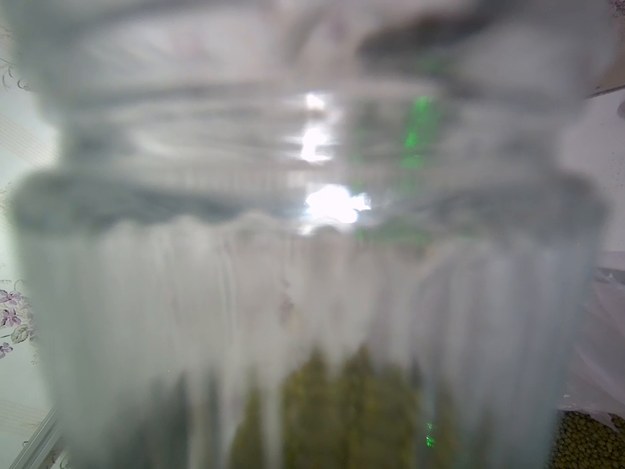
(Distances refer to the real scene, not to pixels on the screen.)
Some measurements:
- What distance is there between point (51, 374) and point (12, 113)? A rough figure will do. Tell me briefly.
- The distance of point (51, 374) from point (12, 113) is about 40 centimeters.
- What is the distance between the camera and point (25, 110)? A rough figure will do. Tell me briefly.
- The range from the camera to point (25, 110) is 42 centimeters.
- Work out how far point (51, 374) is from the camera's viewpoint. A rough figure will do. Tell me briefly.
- The camera is separated from point (51, 374) by 31 centimeters.
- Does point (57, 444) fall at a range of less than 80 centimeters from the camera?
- Yes.
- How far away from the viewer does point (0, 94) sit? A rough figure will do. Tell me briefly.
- In camera coordinates, point (0, 94) has a depth of 41 centimeters.
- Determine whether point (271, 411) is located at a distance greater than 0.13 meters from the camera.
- Yes.
